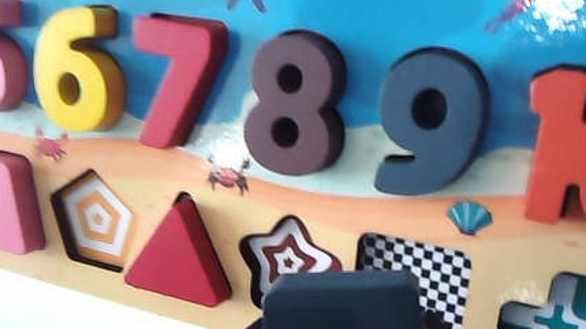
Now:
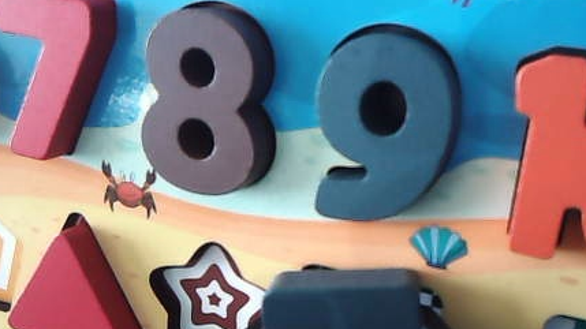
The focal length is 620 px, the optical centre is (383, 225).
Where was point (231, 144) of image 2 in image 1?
[311, 137]
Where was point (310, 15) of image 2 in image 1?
[376, 39]
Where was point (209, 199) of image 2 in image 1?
[292, 180]
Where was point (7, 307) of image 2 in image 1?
[119, 269]
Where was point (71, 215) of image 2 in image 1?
[181, 193]
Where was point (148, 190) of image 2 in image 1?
[242, 174]
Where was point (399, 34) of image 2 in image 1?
[443, 55]
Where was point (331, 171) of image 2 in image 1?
[387, 158]
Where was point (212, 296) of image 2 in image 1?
[286, 260]
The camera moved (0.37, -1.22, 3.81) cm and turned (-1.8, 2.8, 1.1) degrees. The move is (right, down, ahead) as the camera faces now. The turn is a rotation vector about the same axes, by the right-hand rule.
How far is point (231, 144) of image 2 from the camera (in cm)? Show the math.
Match in image 1: (311, 137)
Lens distortion: small
With the camera's turn undone = (311, 137) rotated by (1.8, -2.8, -1.1) degrees = (278, 118)
Shift in x = 278 − 231 = 47 px
Pixels from centre = 278 − 383 = -105 px
Depth = (focal length × move right − pixels from centre × move ahead) / shift = (620 × 0.37 − (-105) × 3.81) / 47 = (229.4 − (-400.05)) / 47 = 629.45 / 47 = 13.4 cm
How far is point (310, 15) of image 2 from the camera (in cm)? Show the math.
Match in image 1: (376, 39)
Lens distortion: small
With the camera's turn undone = (376, 39) rotated by (1.8, -2.8, -1.1) degrees = (342, 18)
Shift in x = 342 − 310 = 32 px
Pixels from centre = 342 − 383 = -41 px
Depth = (focal length × move right − pixels from centre × move ahead) / shift = (620 × 0.37 − (-41) × 3.81) / 32 = (229.4 − (-156.21)) / 32 = 385.61 / 32 = 12.1 cm
